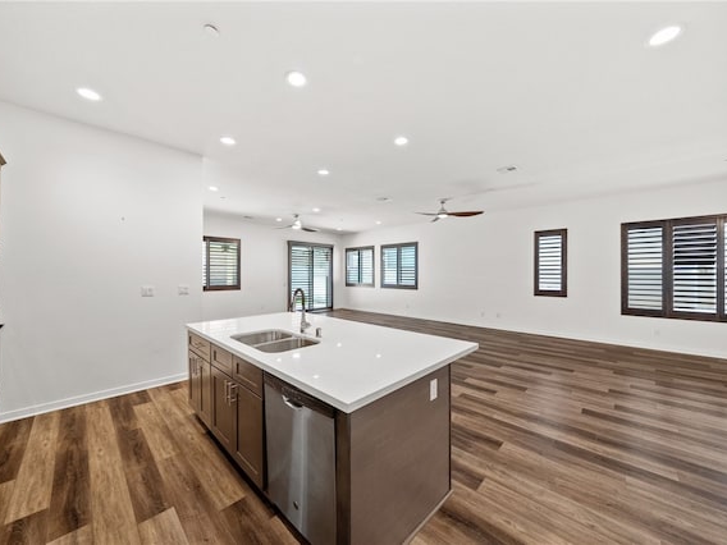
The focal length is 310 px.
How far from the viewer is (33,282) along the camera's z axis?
8.83ft

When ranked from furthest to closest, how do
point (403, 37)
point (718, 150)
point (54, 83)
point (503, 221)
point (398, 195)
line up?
1. point (503, 221)
2. point (398, 195)
3. point (718, 150)
4. point (54, 83)
5. point (403, 37)

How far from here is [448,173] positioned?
174 inches

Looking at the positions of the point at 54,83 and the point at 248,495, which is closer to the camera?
the point at 248,495

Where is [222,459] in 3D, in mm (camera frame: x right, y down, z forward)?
(-1018, 1343, 2157)

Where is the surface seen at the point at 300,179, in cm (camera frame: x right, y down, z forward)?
(-99, -144, 470)

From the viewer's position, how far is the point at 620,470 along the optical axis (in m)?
2.14

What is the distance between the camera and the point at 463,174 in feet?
14.6

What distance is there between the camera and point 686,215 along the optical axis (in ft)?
16.7

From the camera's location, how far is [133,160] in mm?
3223

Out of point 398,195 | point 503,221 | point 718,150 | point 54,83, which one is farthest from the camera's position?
point 503,221

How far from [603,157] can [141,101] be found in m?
4.97

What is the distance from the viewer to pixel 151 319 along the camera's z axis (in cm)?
337

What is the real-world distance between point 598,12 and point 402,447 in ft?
8.37

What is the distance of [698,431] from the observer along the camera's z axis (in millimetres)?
2654

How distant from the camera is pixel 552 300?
21.1ft

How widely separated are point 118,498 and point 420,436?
5.99 ft

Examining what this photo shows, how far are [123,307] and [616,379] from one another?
582 cm

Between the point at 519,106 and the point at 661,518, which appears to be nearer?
the point at 661,518

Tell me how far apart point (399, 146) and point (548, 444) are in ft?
10.3

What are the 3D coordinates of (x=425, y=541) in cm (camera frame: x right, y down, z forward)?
(31, 137, 157)

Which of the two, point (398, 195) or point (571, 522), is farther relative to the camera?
point (398, 195)

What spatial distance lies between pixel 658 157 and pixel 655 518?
13.1 feet
